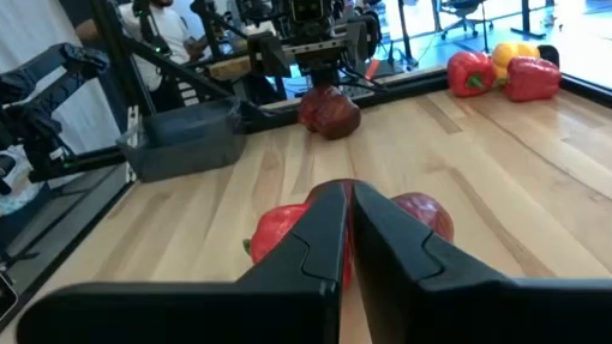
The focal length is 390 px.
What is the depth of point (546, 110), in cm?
56.1
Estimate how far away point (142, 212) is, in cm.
56.2
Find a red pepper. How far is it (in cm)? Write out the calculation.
Position in the image: (533, 73)
Edges: (509, 76), (558, 86)
Apparent size = √((558 - 509)² + (86 - 76)²) = 50 px
Physical size ≈ 7.4 cm
Distance from the camera = focal length × physical size / apparent size = 390 × 7.4 / 50 = 57.7 cm
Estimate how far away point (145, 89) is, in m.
0.746
